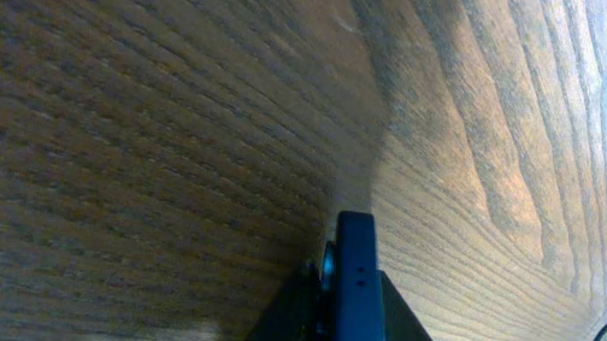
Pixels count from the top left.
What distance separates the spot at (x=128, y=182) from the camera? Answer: 0.064 m
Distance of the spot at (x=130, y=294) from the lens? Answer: 0.074 m
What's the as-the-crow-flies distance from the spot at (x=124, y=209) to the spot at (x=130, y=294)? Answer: 0.018 m
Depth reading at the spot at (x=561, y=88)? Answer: 0.125 m
